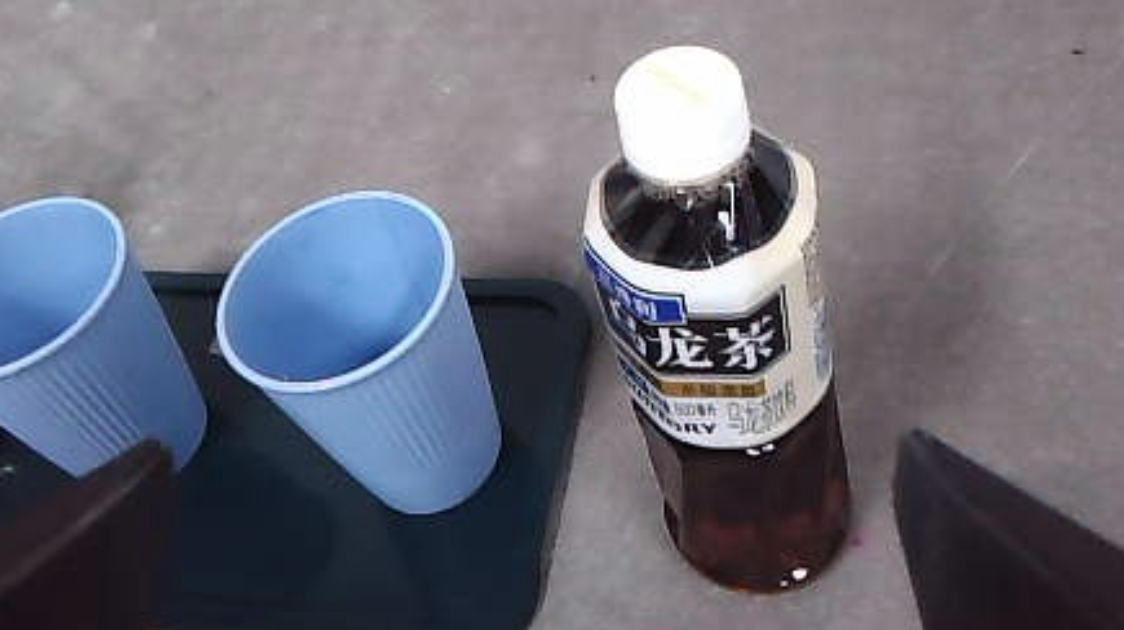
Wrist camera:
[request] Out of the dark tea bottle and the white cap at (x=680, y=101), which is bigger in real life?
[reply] the dark tea bottle
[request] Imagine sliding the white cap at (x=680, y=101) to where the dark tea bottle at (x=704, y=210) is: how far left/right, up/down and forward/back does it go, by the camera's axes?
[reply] 0.7 cm right, 2.5 cm down, 1.2 cm forward
